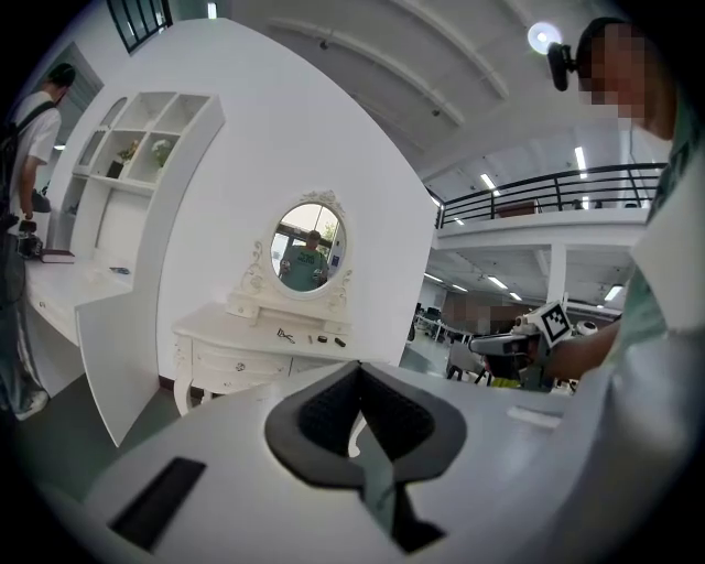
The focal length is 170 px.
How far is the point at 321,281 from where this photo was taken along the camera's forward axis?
1.083 metres

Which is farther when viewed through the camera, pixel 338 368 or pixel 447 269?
pixel 447 269

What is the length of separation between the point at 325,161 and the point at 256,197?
1.724 ft

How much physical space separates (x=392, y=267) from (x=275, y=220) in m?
0.895

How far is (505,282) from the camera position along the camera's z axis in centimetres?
378.4

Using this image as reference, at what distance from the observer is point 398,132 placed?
3746 mm

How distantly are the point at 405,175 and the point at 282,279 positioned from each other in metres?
1.330

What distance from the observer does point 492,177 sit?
12.105 feet

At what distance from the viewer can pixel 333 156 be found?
1012 mm

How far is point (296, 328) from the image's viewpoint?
882 millimetres

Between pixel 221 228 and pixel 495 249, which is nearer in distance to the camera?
pixel 221 228

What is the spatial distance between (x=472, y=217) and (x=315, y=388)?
400.3 cm

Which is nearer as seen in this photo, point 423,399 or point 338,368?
point 423,399

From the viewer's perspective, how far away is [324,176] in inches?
39.50

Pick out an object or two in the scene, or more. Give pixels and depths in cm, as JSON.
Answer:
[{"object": "table", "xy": [255, 329], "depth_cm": 69.3}]

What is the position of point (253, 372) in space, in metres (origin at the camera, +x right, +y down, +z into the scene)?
(-0.410, 0.377, 0.570)

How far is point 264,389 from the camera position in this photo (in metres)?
0.071

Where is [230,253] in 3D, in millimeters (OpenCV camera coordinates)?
(-720, -157, 837)
